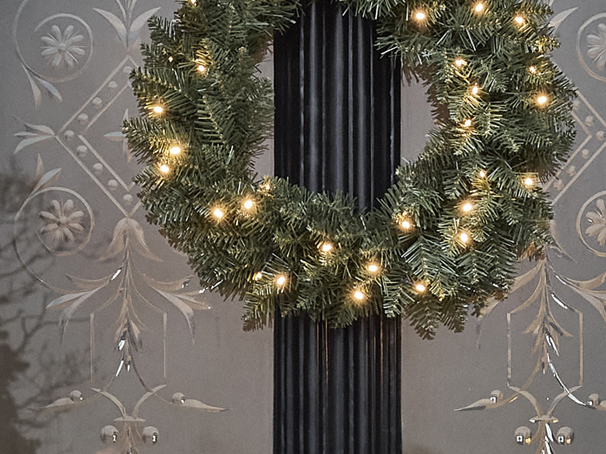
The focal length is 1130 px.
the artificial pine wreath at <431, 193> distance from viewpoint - 1266 mm
